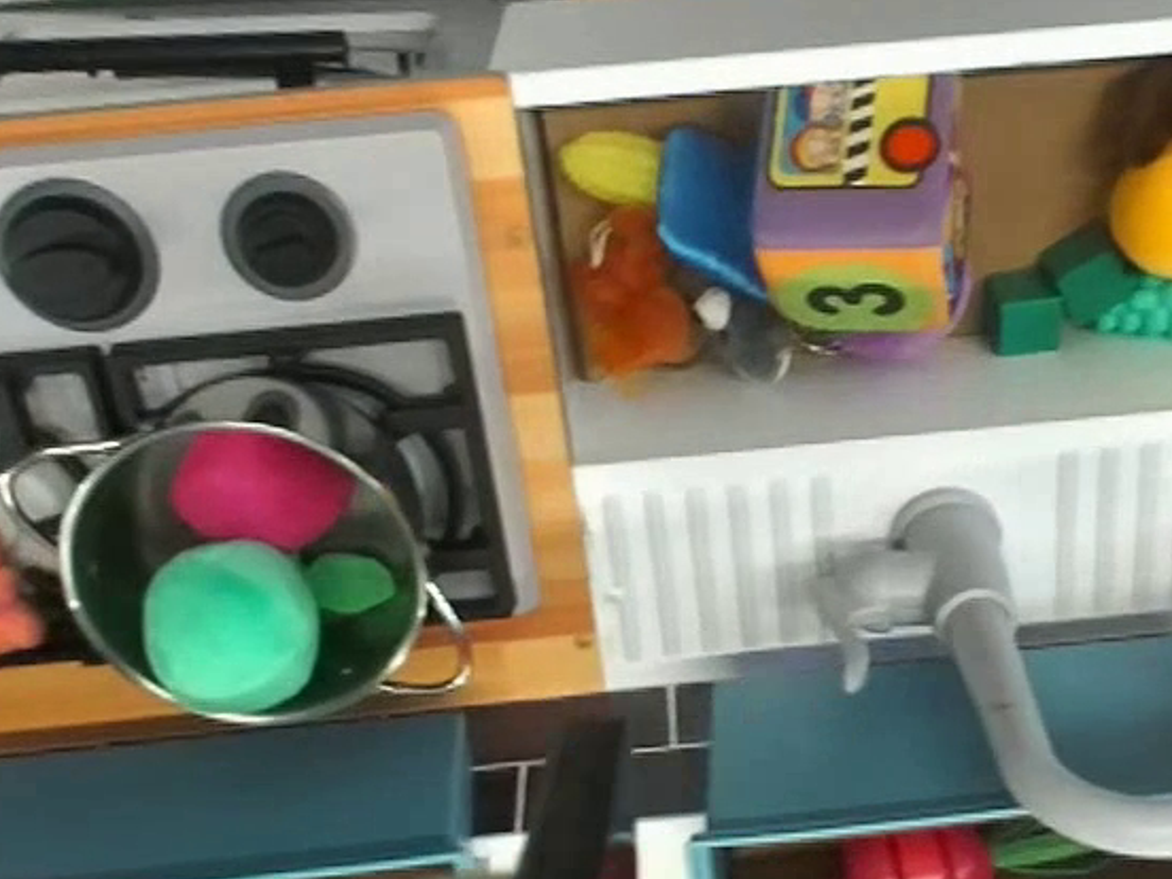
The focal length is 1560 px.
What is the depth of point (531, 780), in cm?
64.1
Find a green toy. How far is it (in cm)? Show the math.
Pixel: (232, 625)
Edge pixels: (141, 629), (319, 629)
Apparent size = 319 − 141 = 178 px
Real size ≈ 6.2 cm
Depth = focal length × real size ÷ apparent size = 1560 × 6.2 ÷ 178 = 54.3 cm
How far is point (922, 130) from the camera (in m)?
0.575
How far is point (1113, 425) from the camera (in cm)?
63.7
